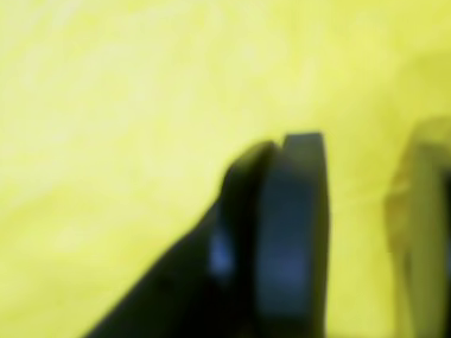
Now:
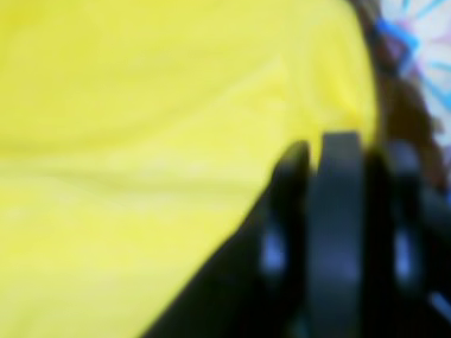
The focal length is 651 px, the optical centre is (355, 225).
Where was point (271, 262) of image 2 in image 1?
on the gripper
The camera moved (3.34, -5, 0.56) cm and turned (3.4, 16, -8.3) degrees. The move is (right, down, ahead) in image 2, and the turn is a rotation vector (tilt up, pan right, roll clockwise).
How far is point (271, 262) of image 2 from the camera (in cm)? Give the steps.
Match in image 1: it moves with the camera, so can't triangulate
Depth: about 8.6 cm
